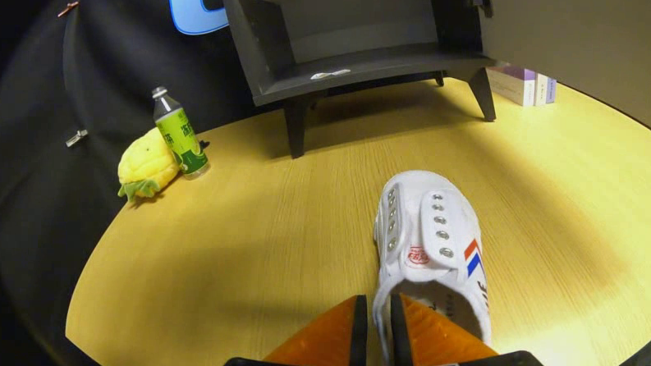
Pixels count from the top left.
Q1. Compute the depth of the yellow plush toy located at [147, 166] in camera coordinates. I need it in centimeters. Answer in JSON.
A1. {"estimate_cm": 42.1}

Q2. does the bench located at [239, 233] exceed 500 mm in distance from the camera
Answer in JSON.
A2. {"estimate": false}

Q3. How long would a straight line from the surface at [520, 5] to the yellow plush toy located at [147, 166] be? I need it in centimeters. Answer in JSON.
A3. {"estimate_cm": 61.6}

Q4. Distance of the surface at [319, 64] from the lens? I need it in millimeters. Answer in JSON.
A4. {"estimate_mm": 444}

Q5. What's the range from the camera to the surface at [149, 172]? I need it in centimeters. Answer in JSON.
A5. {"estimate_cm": 42.2}

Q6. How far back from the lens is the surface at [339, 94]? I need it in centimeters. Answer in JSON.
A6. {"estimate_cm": 62.4}

